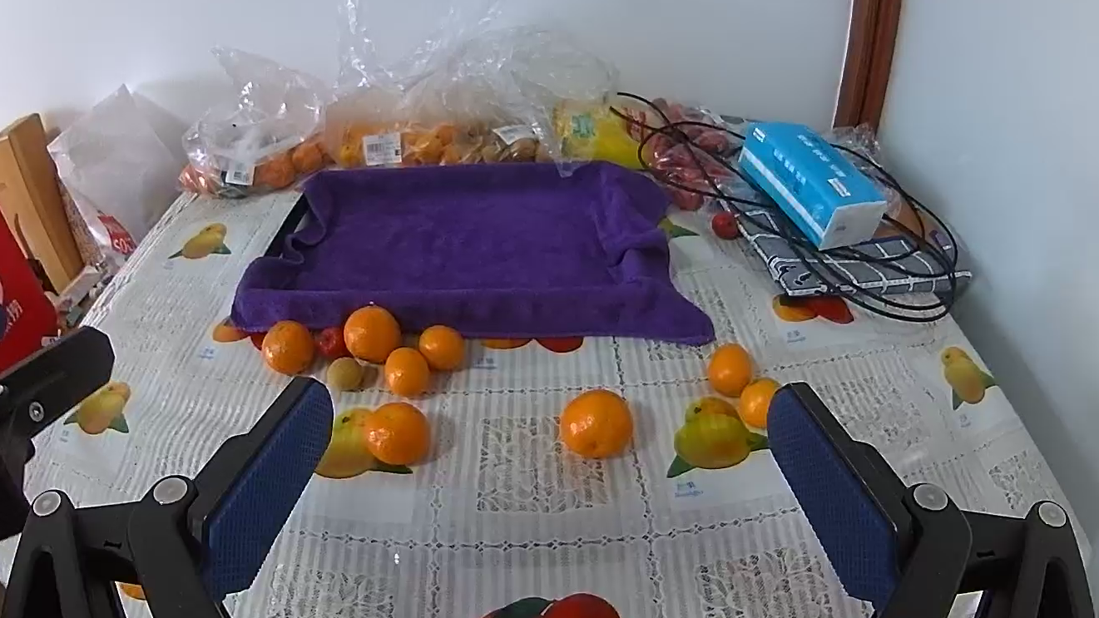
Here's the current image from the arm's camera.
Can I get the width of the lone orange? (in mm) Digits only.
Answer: 46
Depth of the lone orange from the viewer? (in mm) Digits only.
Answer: 290
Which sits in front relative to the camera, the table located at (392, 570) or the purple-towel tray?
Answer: table
